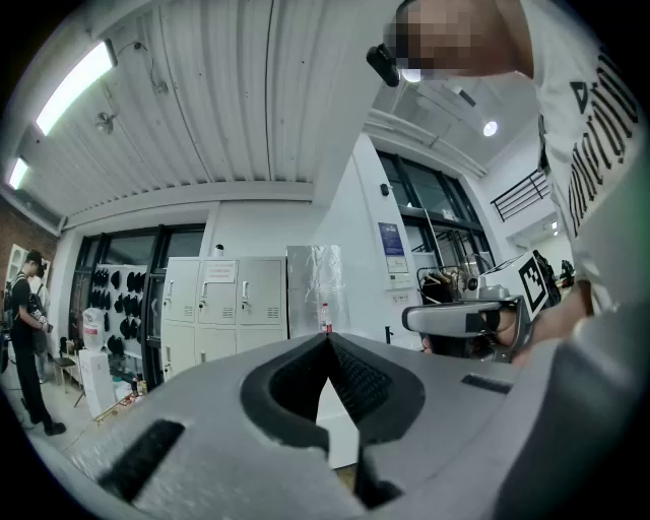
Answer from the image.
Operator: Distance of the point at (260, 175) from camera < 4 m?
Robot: Yes
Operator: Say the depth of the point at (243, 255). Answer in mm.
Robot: 1418 mm or so.
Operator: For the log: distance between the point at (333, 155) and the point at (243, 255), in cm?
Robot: ~124.4 cm
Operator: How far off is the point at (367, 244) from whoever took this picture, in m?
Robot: Depth: 1.728 m.
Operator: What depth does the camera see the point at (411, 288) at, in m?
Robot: I'd estimate 1.669 m.
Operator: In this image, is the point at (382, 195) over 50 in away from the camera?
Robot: Yes
